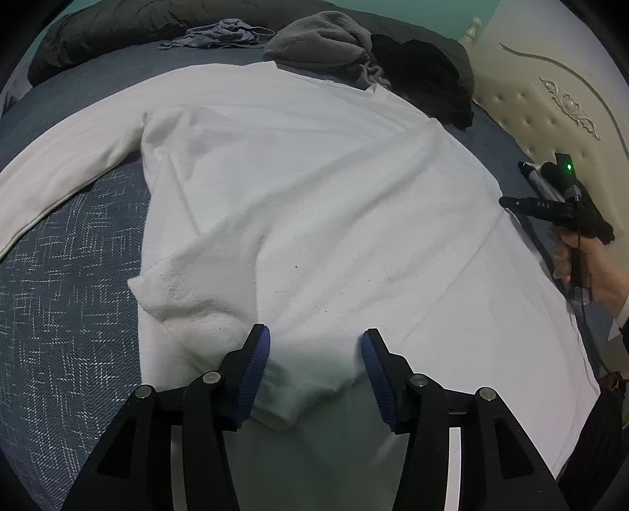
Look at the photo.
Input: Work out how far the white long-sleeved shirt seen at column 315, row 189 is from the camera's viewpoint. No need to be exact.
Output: Approximately 16 centimeters.
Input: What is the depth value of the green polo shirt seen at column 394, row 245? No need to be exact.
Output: I don't see any green polo shirt in this image.
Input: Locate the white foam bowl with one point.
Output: There isn't a white foam bowl in this view.
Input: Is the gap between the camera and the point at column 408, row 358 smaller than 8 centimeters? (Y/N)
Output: N.
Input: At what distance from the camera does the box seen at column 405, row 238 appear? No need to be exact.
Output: The camera can't see the box from here.
